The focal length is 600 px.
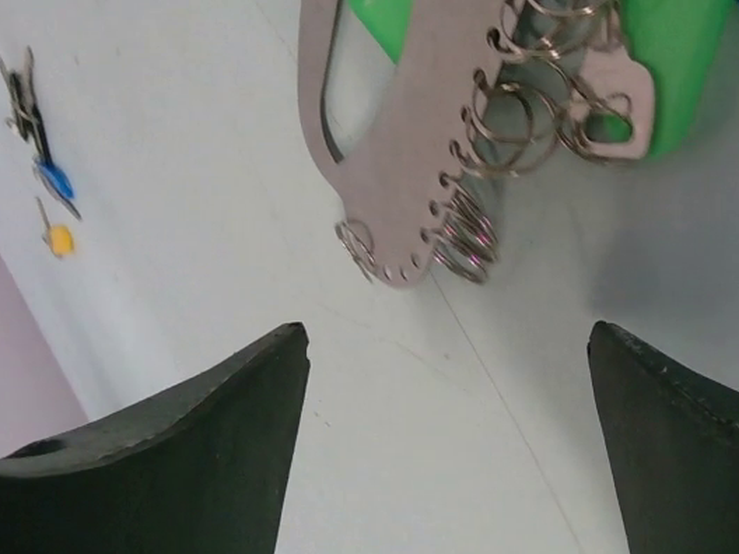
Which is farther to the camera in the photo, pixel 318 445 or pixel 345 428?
pixel 318 445

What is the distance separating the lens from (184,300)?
0.368m

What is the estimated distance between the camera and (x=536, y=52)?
0.130 m

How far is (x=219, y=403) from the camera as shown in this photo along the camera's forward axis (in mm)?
97

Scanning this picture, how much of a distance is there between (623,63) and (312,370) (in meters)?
0.201

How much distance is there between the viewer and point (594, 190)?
138 millimetres

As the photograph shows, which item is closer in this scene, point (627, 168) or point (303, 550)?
point (627, 168)

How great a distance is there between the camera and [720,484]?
0.244 ft

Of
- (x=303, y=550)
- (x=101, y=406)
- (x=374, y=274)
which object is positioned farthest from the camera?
(x=101, y=406)

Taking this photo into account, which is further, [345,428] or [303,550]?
[303,550]

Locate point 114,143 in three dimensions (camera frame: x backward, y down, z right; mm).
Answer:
(-355, -75, -140)

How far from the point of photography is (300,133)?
220 millimetres

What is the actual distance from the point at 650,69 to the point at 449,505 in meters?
0.184

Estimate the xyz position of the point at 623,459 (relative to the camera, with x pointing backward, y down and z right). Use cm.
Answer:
(-11.7, 3.7, 5.2)

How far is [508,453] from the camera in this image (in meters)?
0.199

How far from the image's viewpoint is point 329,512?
0.329 meters

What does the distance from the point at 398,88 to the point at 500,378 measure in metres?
0.094

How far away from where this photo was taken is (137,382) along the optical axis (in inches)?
20.40

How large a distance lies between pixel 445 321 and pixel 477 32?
0.093 meters

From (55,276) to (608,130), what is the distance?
0.569 metres

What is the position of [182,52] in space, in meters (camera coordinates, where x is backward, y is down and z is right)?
(-0.261, -0.094, -0.076)

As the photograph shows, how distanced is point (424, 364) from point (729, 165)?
0.127 metres

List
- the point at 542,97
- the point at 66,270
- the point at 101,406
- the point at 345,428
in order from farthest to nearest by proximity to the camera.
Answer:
the point at 101,406 > the point at 66,270 > the point at 345,428 > the point at 542,97
